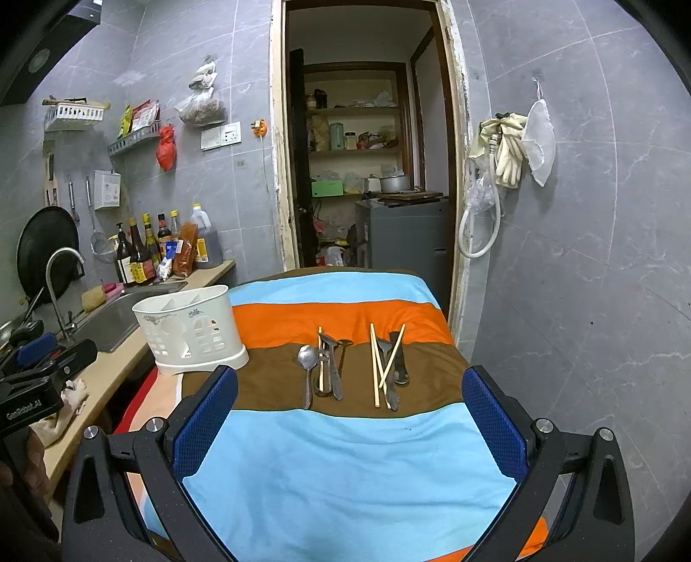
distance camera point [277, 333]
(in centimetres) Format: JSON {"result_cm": 48.4}
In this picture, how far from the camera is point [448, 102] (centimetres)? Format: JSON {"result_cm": 85.2}
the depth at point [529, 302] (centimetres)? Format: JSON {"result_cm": 74.7}
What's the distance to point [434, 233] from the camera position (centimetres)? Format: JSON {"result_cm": 137.8}
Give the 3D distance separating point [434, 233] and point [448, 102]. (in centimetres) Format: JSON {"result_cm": 71.2}
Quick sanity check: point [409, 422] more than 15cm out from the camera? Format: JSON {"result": true}
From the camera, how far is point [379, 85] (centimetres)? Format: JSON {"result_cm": 181.5}
